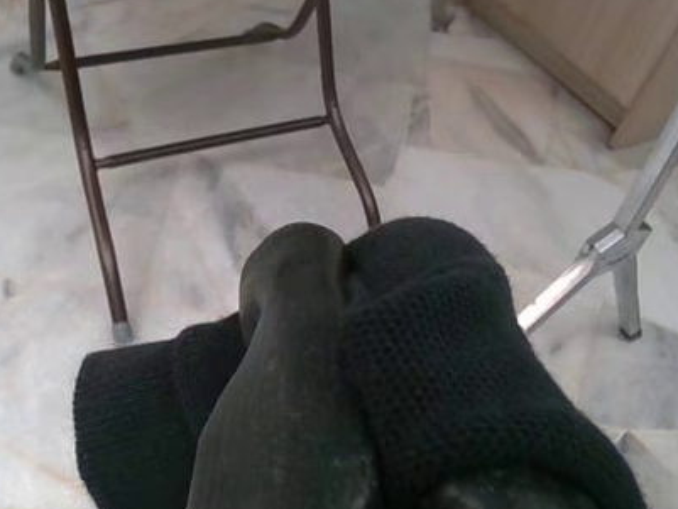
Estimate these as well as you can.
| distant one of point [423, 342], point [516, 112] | Point [516, 112]. |
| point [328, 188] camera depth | 42.9 in. |
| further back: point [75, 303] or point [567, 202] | Point [567, 202]. |
